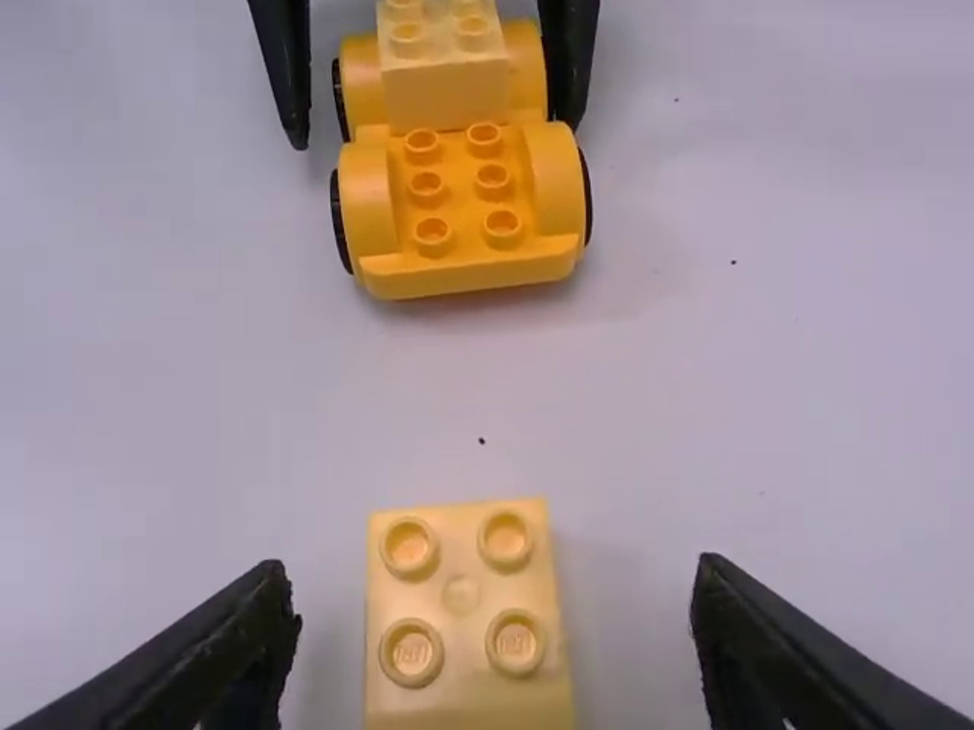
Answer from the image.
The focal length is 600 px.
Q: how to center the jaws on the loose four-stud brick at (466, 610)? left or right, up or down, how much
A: 0.4 cm left, 0.3 cm down
